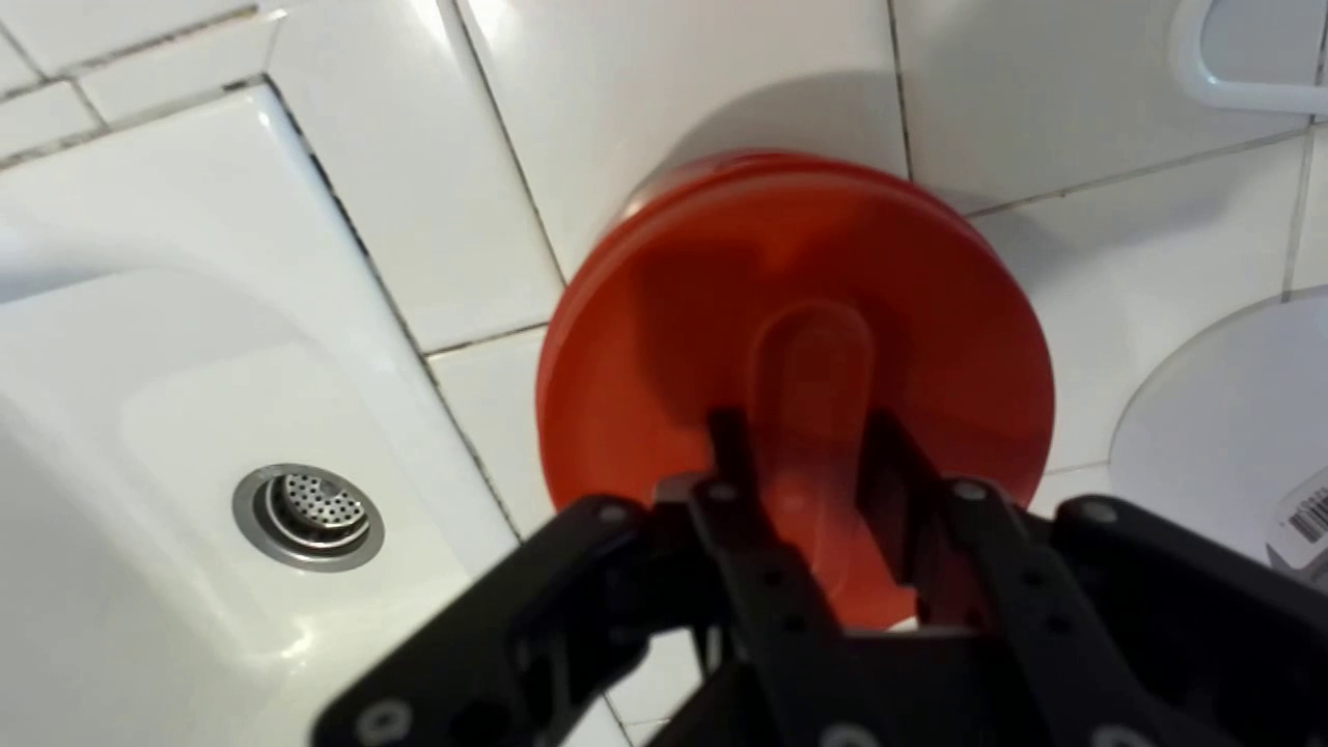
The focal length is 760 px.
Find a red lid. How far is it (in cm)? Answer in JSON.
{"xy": [795, 294], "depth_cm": 15.7}
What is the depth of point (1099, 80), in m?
0.208
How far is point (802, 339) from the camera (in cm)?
15.4
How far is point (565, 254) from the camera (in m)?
0.240
